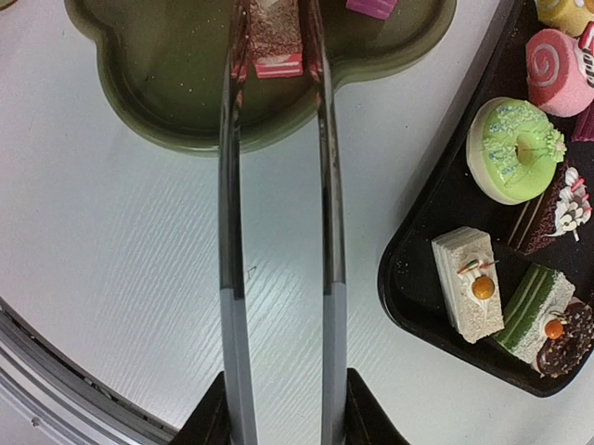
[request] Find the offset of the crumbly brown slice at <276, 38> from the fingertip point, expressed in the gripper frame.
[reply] left 0.2 inches, up 4.2 inches, forward 4.1 inches
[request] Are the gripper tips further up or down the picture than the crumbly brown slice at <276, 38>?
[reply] down
